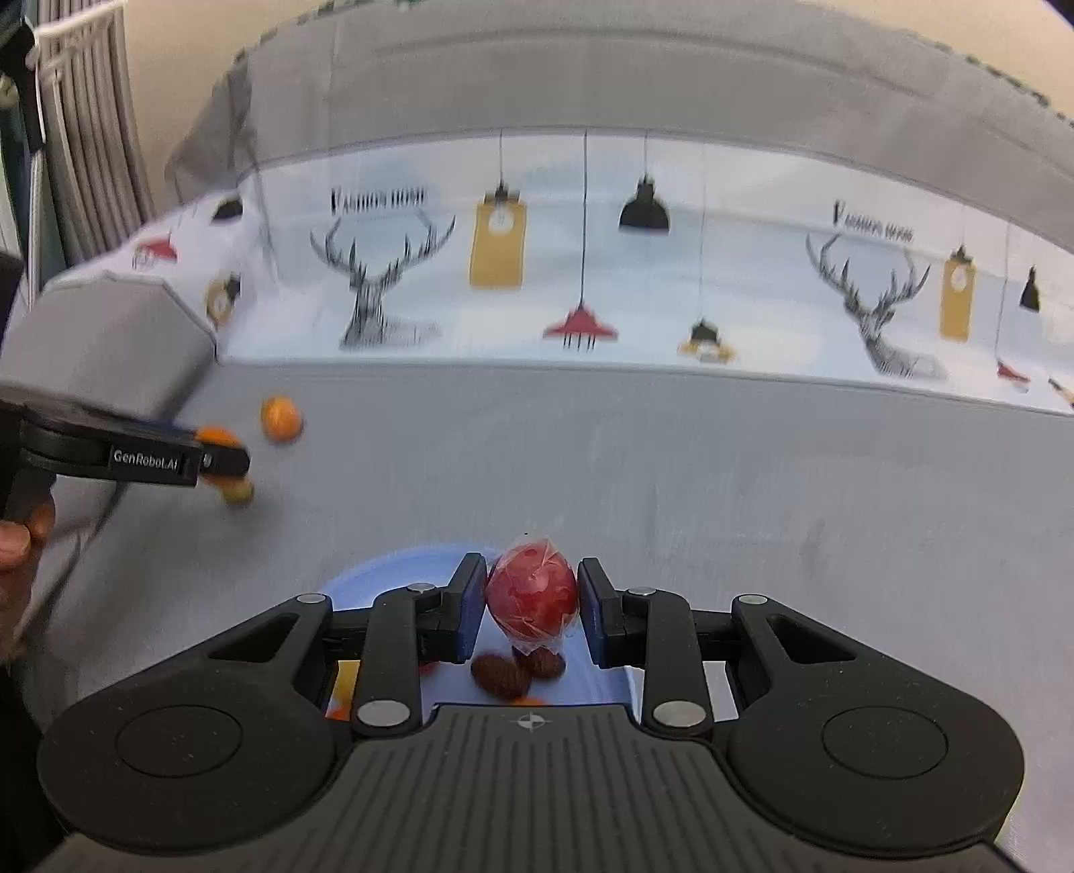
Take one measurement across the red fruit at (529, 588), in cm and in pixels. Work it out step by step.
Physical size ≈ 2.8 cm
Edge pixels: (507, 552), (559, 637)
Size in the image = √((559 − 507)² + (637 − 552)²) = 100 px
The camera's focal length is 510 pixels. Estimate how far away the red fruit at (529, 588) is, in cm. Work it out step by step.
Depth = focal length × physical size ÷ size in the image = 510 × 2.8 ÷ 100 = 14.3 cm
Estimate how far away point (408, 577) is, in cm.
29.3
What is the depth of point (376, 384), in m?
0.49
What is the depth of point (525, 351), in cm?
51.4
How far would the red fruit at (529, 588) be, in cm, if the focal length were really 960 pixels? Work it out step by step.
Depth = focal length × physical size ÷ size in the image = 960 × 2.8 ÷ 100 = 26.9 cm
